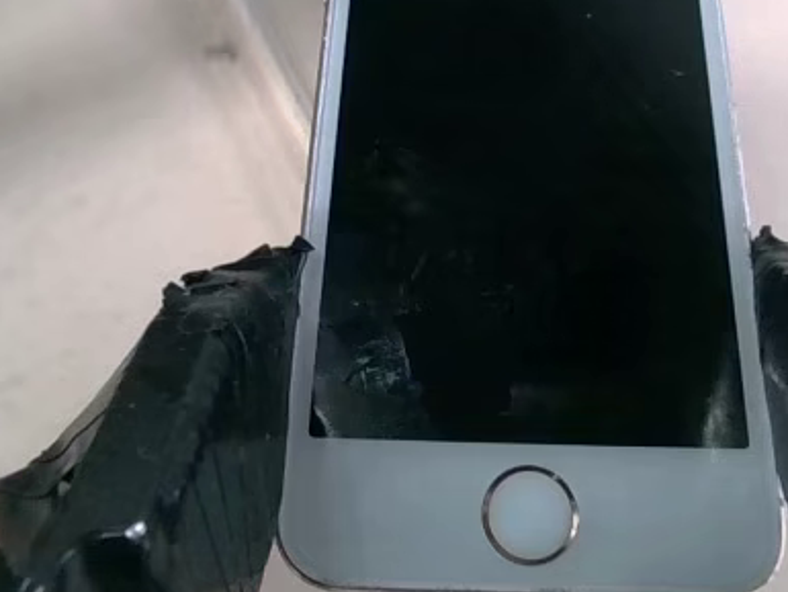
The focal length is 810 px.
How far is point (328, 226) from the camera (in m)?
0.103
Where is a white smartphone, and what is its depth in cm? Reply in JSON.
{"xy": [527, 406], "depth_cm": 9.3}
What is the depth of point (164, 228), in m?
0.176
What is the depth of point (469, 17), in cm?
11.6
